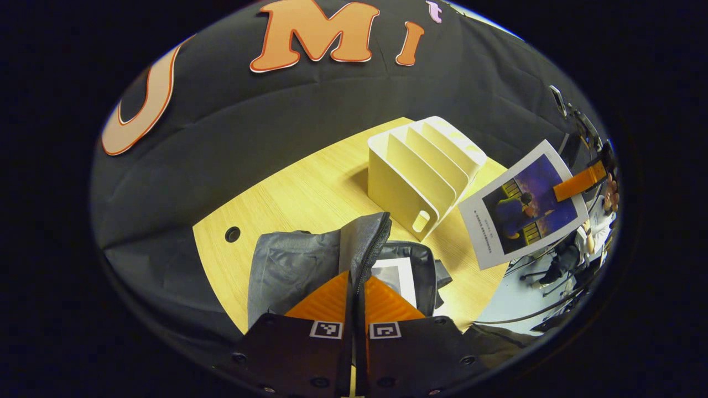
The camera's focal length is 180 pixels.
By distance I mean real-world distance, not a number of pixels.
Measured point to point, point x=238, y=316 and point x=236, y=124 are 54 cm apart.
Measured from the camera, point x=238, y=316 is 28 cm away.
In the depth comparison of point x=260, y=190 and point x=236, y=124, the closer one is point x=236, y=124.
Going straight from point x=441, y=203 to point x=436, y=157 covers 14 cm.
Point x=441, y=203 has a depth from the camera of 40 cm.
